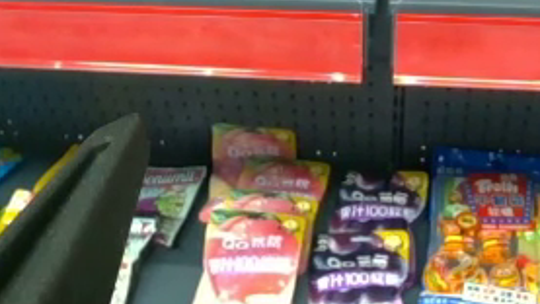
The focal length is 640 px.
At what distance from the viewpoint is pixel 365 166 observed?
839mm

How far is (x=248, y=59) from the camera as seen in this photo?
0.383 m

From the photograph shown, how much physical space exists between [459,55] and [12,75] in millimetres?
697

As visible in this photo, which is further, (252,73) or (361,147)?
(361,147)

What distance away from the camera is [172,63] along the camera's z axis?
0.396 m

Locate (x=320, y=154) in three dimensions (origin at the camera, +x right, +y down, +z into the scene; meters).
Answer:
(0.072, 0.005, 0.856)

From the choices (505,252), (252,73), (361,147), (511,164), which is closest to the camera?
(252,73)

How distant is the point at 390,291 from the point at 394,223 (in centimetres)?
9.3

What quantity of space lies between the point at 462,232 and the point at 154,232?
347 millimetres

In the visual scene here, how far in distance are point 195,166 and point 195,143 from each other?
0.037 m

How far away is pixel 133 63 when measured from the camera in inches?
15.85

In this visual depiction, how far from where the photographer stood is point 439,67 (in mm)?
357

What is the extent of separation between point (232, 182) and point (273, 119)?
97 millimetres

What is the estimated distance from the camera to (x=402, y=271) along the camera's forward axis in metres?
0.688

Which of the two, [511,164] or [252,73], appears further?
[511,164]

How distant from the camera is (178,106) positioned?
2.841ft

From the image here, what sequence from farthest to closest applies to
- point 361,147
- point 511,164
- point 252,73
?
point 361,147, point 511,164, point 252,73

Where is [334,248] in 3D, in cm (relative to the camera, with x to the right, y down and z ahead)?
(7.7, 11.0, 72.7)

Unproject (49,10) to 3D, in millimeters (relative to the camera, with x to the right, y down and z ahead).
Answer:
(-129, -84, 410)

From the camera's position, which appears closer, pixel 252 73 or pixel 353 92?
pixel 252 73

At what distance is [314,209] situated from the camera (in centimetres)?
75.3

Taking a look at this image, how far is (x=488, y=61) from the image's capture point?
13.73 inches
